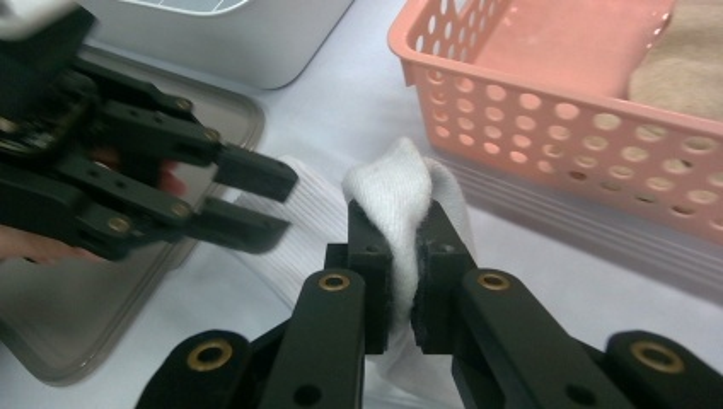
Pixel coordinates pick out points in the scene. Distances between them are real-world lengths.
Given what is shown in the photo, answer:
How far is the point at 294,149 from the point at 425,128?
97mm

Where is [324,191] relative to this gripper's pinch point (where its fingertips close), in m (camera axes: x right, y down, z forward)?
(-0.030, -0.016, 0.109)

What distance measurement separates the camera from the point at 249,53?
263 millimetres

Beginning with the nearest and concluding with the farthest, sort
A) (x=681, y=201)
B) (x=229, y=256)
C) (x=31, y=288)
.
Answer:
1. (x=681, y=201)
2. (x=229, y=256)
3. (x=31, y=288)

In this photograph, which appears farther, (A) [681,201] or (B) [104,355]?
(B) [104,355]

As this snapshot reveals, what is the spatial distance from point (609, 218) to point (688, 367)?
168mm

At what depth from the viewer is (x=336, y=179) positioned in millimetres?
248

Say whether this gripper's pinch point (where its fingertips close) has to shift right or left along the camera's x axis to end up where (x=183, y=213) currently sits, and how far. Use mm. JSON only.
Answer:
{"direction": "left", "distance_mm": 79}

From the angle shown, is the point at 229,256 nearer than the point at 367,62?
Yes

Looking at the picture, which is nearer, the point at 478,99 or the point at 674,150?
the point at 674,150

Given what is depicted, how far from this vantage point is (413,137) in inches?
9.80

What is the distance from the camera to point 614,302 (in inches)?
7.04

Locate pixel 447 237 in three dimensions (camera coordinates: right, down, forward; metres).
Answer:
(0.020, 0.007, 0.084)

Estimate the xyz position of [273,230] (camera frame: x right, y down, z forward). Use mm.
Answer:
(-38, 11, 165)

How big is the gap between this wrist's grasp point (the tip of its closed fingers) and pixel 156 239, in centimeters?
9.9

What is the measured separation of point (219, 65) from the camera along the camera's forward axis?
0.296 m

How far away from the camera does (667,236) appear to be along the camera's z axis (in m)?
0.186

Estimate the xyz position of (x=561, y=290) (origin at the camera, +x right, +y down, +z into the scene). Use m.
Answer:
(0.102, 0.043, 0.187)

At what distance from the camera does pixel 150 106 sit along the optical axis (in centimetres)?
17.9

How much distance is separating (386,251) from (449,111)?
0.135 m

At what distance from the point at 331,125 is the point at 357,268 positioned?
8.06 inches

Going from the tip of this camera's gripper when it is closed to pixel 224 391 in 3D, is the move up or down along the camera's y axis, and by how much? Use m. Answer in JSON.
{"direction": "down", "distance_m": 0.017}

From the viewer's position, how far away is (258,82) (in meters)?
0.294

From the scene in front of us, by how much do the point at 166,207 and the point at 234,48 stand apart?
15.8cm

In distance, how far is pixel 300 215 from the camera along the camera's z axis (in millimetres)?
223

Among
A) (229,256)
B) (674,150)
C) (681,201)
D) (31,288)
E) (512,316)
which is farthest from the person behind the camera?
(31,288)

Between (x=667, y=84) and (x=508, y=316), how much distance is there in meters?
0.192
